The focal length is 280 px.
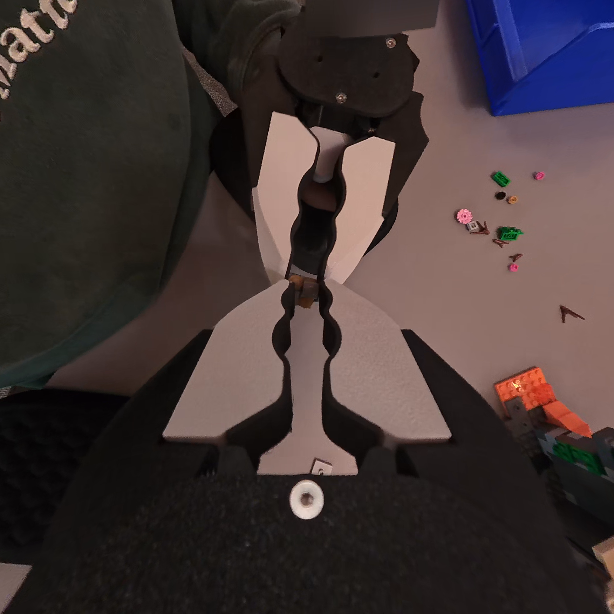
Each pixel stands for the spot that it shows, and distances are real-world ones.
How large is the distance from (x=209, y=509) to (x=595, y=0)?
0.581 metres

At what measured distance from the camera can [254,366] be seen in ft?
0.267

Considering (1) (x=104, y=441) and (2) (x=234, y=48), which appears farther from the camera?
(2) (x=234, y=48)

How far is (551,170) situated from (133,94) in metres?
0.389

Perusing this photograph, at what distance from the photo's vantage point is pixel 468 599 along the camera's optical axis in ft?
0.132

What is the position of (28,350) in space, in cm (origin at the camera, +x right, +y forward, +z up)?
(-18.6, 18.9, -2.9)

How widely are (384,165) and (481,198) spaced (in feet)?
0.659

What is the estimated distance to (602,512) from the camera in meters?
0.227

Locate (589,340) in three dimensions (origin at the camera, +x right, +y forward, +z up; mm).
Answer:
(283, 283, -33)

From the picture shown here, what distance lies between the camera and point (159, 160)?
8.25 inches

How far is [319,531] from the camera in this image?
1.83 inches

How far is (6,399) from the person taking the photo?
0.751ft

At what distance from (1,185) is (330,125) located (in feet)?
0.575

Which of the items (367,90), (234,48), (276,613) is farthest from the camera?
(234,48)

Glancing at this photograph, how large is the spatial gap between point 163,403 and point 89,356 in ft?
0.782

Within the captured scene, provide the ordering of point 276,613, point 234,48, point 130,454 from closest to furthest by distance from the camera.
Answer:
point 276,613
point 130,454
point 234,48

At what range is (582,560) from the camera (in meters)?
0.209

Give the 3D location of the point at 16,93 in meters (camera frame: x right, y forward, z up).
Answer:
(-0.142, 0.136, 0.105)

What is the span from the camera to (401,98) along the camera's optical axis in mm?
144

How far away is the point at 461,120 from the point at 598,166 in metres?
0.156

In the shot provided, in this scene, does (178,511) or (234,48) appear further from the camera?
(234,48)

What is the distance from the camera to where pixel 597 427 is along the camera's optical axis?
27.7 centimetres

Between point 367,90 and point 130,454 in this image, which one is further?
point 367,90
